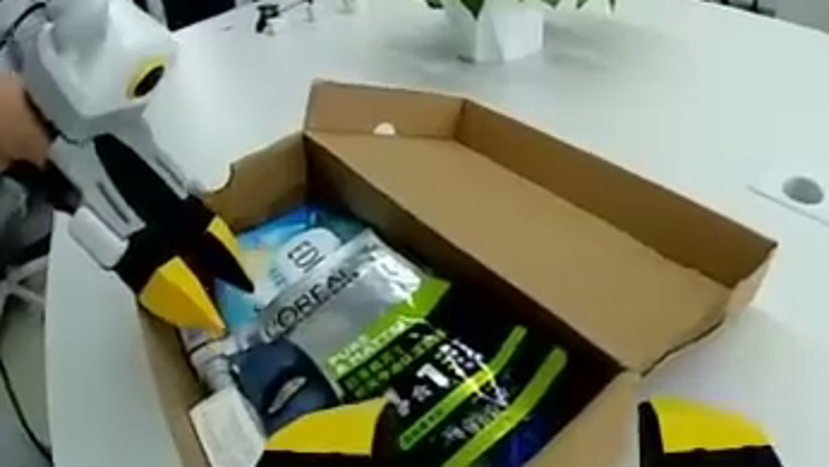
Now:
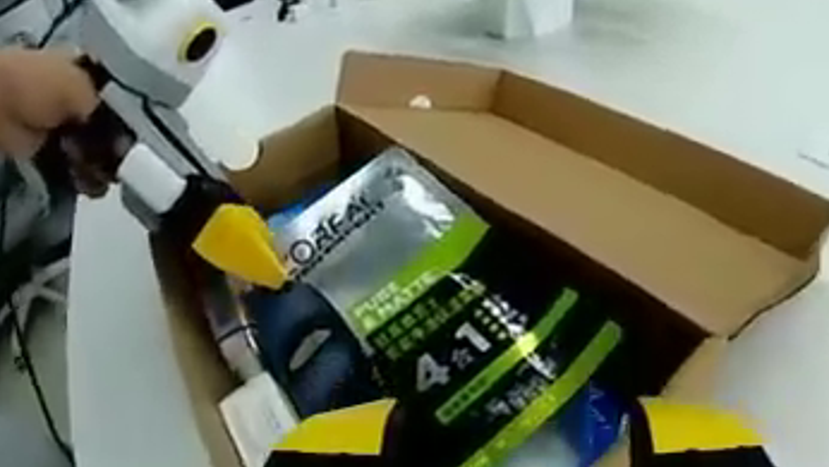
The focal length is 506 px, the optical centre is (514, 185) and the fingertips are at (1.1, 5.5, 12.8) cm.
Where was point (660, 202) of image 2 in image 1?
[606, 234]
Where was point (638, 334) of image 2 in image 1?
[580, 359]
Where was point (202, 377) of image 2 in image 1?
[174, 386]
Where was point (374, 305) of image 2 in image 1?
[346, 355]
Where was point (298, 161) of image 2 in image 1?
[266, 185]
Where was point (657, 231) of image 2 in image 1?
[596, 265]
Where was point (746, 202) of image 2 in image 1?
[687, 237]
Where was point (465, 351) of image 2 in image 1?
[424, 387]
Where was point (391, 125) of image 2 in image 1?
[354, 156]
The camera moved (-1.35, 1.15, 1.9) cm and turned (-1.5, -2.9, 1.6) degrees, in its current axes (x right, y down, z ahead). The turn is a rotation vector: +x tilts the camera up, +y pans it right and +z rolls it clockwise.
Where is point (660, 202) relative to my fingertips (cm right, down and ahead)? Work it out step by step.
Match in image 1: (606, 234)
Lens distortion: too large to triangulate
Depth ≈ 30.6 cm
Right of the camera ≈ 9.1 cm
Down from the camera ≈ 1.0 cm
Offset = (right, down, depth) - fingertips = (9.1, 1.0, 30.6) - (1.1, 5.5, 12.8) = (8.0, -4.5, 17.8) cm
Would the fingertips close on that exact spot? no
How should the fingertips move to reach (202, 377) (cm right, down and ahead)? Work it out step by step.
Match in image 1: (174, 386)
Lens distortion: too large to triangulate
Depth ≈ 17.7 cm
Right of the camera ≈ -13.5 cm
Down from the camera ≈ 8.3 cm
Offset = (right, down, depth) - fingertips = (-13.5, 8.3, 17.7) - (1.1, 5.5, 12.8) = (-14.6, 2.8, 4.9) cm
Would the fingertips close on that exact spot? no
